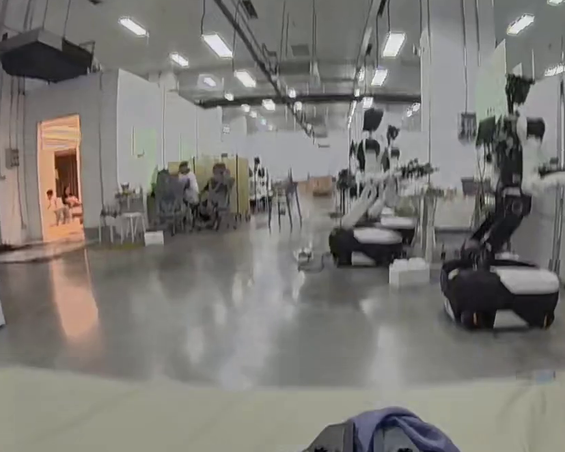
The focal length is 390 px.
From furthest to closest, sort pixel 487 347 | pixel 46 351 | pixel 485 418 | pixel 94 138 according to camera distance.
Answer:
pixel 94 138, pixel 46 351, pixel 487 347, pixel 485 418

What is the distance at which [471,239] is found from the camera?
2136 mm

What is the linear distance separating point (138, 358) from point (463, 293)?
6.105ft

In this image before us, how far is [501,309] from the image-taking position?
6.094ft

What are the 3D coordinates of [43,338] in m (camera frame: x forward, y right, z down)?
(2.336, -1.689, 0.702)

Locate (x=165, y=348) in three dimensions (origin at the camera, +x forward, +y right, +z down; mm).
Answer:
(2175, -709, 695)

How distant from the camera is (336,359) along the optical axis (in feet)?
6.149

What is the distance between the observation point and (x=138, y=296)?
325.5cm

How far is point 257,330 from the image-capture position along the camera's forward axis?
2.351 metres

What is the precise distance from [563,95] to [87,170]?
284.11 inches

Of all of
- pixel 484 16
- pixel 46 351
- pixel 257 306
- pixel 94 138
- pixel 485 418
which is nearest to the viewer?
pixel 485 418

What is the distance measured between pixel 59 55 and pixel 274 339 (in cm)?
630.5

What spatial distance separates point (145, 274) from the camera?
403.7cm

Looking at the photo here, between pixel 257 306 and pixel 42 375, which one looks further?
pixel 257 306

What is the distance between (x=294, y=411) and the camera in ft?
2.052

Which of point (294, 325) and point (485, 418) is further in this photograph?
point (294, 325)

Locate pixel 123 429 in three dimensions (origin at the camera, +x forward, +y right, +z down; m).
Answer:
(0.581, -0.290, 0.334)

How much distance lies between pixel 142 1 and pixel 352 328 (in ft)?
26.634

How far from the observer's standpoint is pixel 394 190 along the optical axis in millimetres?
3654

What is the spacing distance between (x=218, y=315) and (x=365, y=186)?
186.2 centimetres

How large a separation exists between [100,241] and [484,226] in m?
6.158

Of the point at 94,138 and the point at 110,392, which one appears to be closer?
the point at 110,392

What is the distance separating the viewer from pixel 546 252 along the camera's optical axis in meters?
2.793
